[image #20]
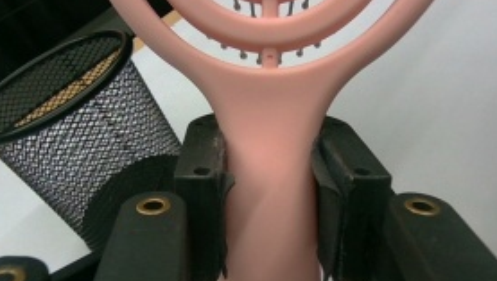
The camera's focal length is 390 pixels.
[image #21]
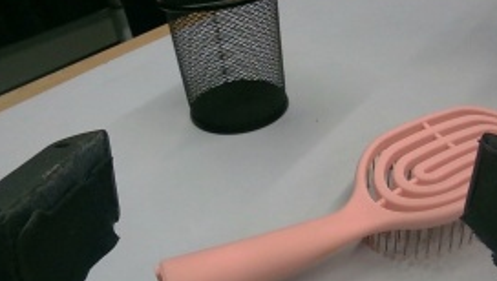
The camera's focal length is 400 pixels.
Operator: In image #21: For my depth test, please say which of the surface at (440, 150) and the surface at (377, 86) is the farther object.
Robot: the surface at (377, 86)
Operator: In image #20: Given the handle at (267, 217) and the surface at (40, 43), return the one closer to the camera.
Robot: the handle at (267, 217)
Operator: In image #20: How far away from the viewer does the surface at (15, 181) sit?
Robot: about 32.4 cm
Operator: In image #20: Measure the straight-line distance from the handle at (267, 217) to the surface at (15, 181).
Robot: about 30.8 cm
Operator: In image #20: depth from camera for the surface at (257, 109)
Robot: about 9.7 cm
